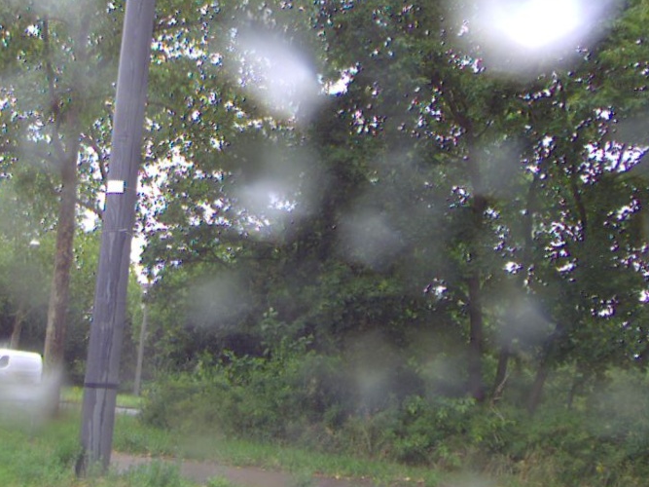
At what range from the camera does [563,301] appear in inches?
754

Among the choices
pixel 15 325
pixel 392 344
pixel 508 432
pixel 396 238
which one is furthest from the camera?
pixel 15 325

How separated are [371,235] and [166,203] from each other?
14411 mm

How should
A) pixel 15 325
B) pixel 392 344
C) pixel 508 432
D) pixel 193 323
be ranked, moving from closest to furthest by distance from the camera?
pixel 508 432 < pixel 392 344 < pixel 193 323 < pixel 15 325

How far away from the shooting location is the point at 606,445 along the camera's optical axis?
14888 millimetres

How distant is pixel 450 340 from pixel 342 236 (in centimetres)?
274

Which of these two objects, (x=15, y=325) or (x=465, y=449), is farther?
(x=15, y=325)

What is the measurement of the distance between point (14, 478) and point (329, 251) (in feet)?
38.9

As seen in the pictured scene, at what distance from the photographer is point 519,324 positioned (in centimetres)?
1955

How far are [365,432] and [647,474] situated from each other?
4.38 meters

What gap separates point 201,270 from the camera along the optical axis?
120 ft

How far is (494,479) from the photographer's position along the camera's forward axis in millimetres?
14875

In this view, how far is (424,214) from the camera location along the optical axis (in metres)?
17.7

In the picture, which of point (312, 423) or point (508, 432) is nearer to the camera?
point (508, 432)

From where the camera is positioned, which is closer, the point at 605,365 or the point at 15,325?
the point at 605,365

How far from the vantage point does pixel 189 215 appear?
30953mm

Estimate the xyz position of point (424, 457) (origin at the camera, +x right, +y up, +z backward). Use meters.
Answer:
(1.56, -3.27, -15.54)

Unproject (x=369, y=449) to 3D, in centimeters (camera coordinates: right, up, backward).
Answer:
(74, -334, -1638)

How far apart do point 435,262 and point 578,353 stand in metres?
3.48

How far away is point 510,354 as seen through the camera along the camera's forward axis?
20.5m

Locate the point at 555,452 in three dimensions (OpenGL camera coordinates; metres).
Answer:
(3.39, -3.04, -15.05)

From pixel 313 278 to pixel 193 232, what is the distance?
1186 centimetres

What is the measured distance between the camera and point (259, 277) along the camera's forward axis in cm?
3389
